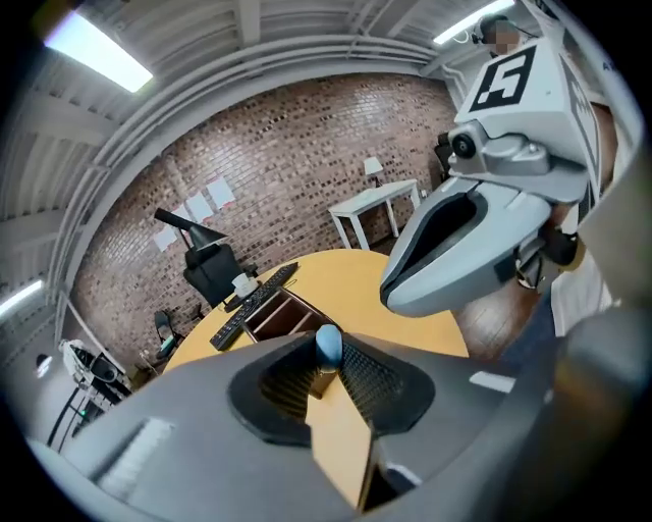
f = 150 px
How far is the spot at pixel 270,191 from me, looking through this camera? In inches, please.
61
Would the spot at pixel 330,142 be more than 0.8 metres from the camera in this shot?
yes
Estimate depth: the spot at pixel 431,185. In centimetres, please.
207
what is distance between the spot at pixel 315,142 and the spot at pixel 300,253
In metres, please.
1.32
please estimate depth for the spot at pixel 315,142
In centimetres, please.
150
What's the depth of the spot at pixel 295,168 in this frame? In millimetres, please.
1538
